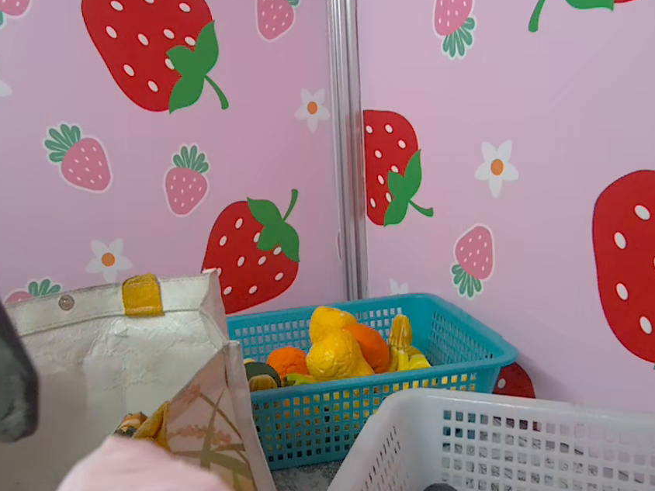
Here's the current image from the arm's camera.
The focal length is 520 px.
point [213, 192] depth (cm) ... 79.2
point [167, 70] camera range (cm) ... 73.8
deeper object, point [27, 225] vs point [507, 460] ... point [27, 225]
deeper of point [84, 192] and point [470, 462] ... point [84, 192]
depth at point [448, 260] (cm) ... 75.9
est. distance point [213, 192] to point [84, 192] (cm) ... 18.8
